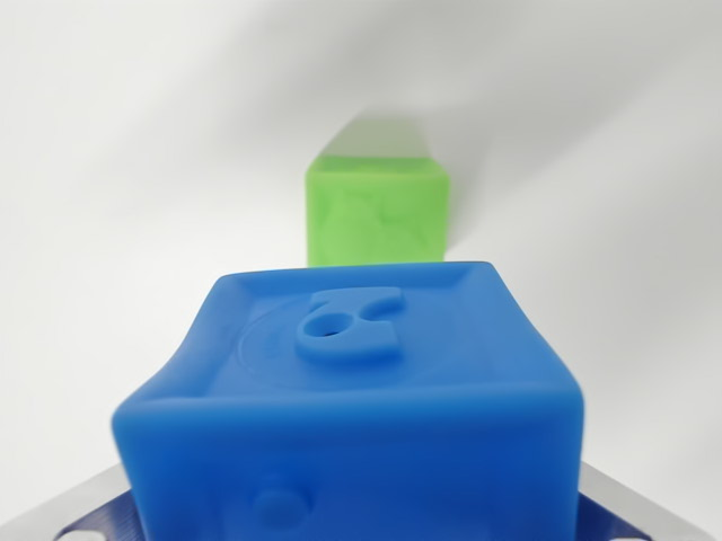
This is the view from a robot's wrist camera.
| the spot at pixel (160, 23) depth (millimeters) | 247 |
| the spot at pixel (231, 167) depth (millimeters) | 265 |
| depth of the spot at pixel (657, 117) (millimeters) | 256 |
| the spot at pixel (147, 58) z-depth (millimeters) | 251 |
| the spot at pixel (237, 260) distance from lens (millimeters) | 279 |
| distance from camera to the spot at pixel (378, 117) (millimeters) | 257 |
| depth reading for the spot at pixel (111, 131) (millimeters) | 261 |
